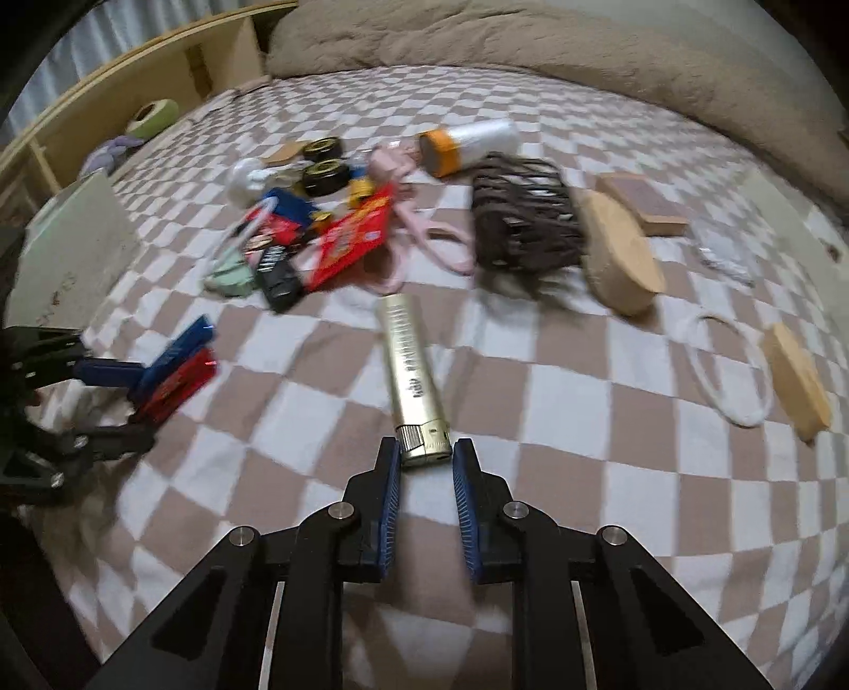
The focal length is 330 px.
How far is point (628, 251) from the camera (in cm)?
14.8
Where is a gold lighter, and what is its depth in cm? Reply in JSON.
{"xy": [417, 406], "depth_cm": 13.0}
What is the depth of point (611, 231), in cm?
15.4
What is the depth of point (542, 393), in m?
0.14
